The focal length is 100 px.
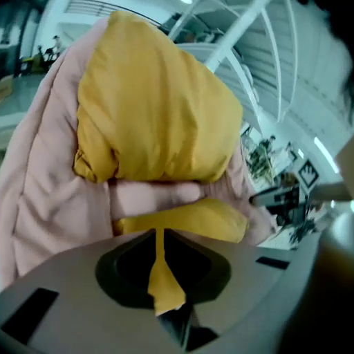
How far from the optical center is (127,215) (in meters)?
0.224

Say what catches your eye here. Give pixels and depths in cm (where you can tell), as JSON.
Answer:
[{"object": "pink soft chair", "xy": [43, 201]}, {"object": "smaller yellow cushion", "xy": [195, 217]}, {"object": "big yellow cushion", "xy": [153, 104], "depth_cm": 14.1}]

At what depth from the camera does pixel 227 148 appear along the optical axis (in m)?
0.322

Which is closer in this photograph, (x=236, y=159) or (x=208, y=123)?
(x=208, y=123)

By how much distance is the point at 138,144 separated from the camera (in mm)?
154

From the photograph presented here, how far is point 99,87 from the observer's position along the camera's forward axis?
0.089 meters

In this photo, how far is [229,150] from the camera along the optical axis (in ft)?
1.081

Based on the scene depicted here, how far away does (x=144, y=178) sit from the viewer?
0.793ft

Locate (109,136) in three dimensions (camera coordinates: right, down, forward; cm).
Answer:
(-9.2, -5.7, 12.0)

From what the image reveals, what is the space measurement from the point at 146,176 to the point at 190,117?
15.6 cm

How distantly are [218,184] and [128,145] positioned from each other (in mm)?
388

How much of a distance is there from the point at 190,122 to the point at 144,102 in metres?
0.098

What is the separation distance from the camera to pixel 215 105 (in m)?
0.240

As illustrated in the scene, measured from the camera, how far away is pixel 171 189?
14.74 inches

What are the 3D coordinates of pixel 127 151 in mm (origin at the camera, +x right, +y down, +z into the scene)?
(-75, -41, 146)

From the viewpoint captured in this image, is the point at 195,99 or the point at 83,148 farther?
the point at 195,99

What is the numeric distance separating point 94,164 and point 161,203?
0.770ft

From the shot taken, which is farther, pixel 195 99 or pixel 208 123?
pixel 208 123
